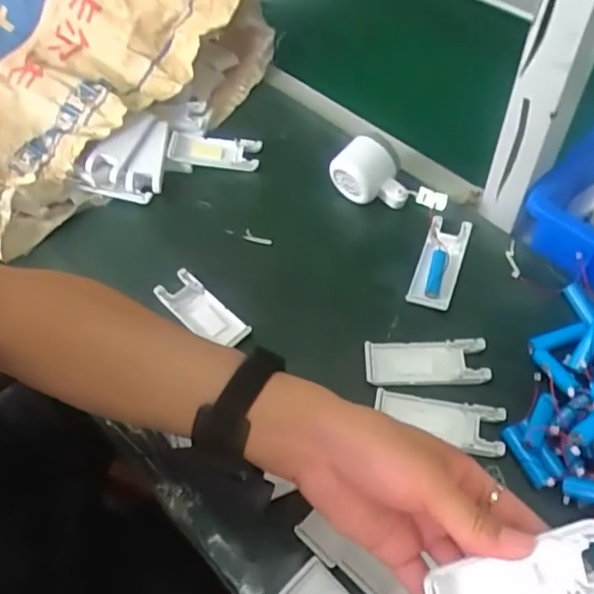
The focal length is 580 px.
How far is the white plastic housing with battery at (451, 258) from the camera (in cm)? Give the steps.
Opposite edges: (464, 221), (436, 309)
True size ≈ 8.9 cm
Apparent size = sqrt((464 - 436)^2 + (309 - 221)^2) = 92 px
Depth = focal length * true size / apparent size = 580 * 8.9 / 92 = 56.1 cm
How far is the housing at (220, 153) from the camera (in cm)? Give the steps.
Opposite edges: (166, 150), (259, 161)
True size ≈ 10.9 cm
Apparent size = sqrt((259 - 166)^2 + (161 - 150)^2) = 94 px
Depth = focal length * true size / apparent size = 580 * 10.9 / 94 = 67.3 cm
